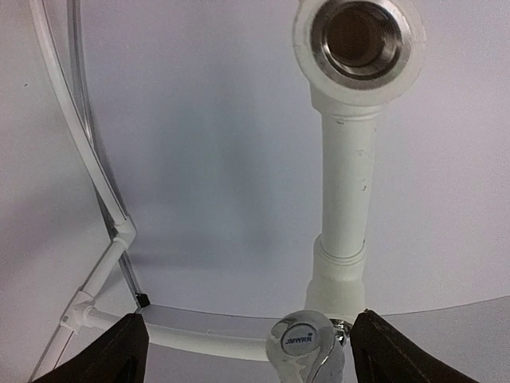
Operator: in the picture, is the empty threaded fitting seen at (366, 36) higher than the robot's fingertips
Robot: Yes
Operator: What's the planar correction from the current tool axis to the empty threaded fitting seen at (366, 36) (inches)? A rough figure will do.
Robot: Right: 1 inch / up: 4 inches
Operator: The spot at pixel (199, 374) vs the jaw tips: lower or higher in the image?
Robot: Lower
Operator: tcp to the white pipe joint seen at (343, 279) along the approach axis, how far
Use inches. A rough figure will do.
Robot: 2 inches
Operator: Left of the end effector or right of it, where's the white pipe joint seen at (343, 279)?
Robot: Right
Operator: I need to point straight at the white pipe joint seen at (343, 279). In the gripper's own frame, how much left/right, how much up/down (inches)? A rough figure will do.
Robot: Right: 2 inches, down: 1 inch
